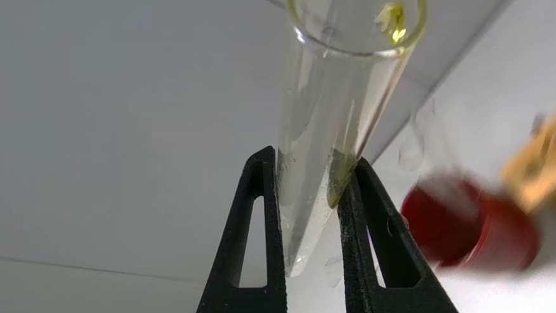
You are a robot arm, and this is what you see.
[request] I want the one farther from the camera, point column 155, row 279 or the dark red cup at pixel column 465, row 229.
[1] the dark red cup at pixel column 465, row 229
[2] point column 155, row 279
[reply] 2
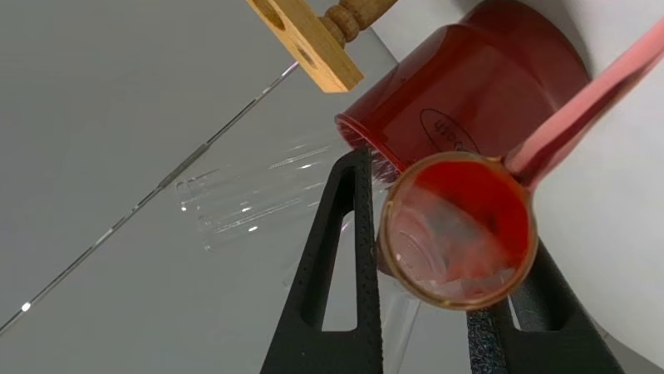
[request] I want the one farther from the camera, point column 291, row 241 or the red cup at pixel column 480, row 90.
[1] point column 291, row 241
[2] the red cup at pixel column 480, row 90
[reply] 1
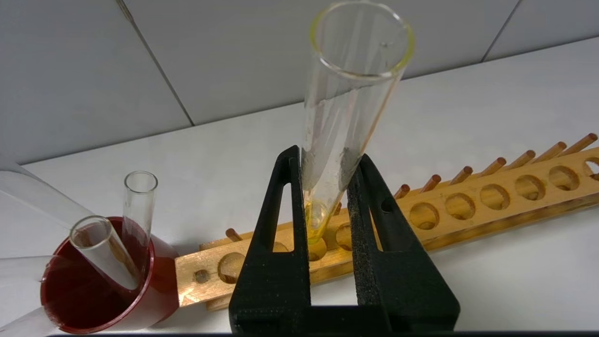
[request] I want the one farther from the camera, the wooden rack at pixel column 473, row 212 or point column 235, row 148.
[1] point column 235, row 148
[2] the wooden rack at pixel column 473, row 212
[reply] 1
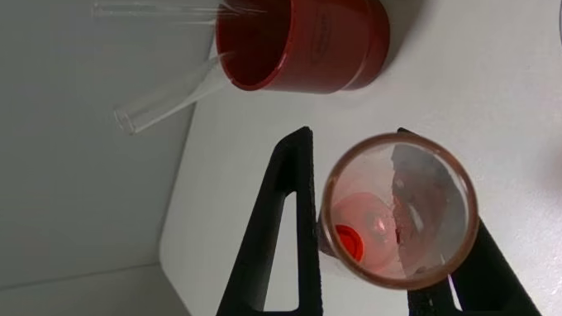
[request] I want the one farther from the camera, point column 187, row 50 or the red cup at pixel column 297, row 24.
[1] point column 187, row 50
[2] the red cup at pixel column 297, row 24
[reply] 1
